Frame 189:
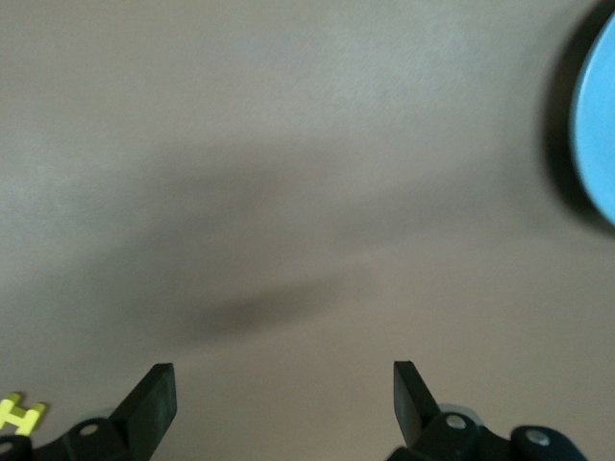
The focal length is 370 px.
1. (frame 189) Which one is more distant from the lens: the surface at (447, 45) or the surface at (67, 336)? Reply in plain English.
Of the surface at (447, 45) and the surface at (67, 336), the one with the larger depth is the surface at (67, 336).
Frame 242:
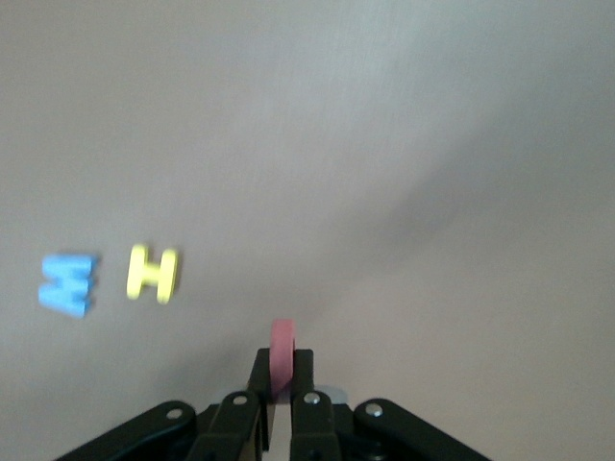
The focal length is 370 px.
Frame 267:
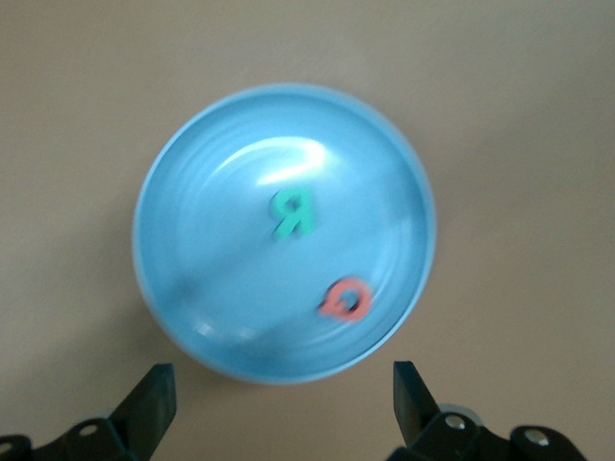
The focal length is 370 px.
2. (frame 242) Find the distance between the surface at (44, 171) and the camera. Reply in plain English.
The estimated depth of the surface at (44, 171) from the camera is 244 mm.
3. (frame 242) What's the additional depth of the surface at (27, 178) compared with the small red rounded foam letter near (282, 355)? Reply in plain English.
The extra depth of the surface at (27, 178) over the small red rounded foam letter near (282, 355) is 104 mm.
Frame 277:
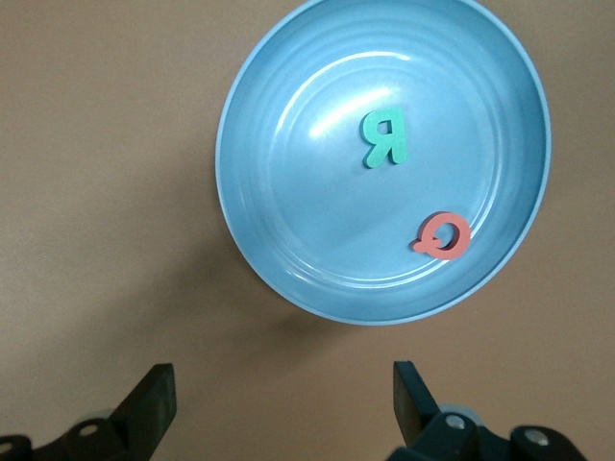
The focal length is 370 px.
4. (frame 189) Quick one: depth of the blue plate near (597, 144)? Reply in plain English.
The picture puts the blue plate near (597, 144) at a depth of 260 mm.
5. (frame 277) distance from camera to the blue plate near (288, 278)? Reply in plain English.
The blue plate near (288, 278) sits 233 mm from the camera.
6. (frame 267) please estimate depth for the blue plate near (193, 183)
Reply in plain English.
Along the camera's viewing axis, the blue plate near (193, 183) is 244 mm out.
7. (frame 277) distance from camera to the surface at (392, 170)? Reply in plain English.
Relative to the camera, the surface at (392, 170) sits at a depth of 235 mm.
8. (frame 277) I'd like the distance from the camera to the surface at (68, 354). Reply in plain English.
Seen from the camera, the surface at (68, 354) lies at a depth of 253 mm.
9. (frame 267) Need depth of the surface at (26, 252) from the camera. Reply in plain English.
The surface at (26, 252) appears at a camera distance of 243 mm.
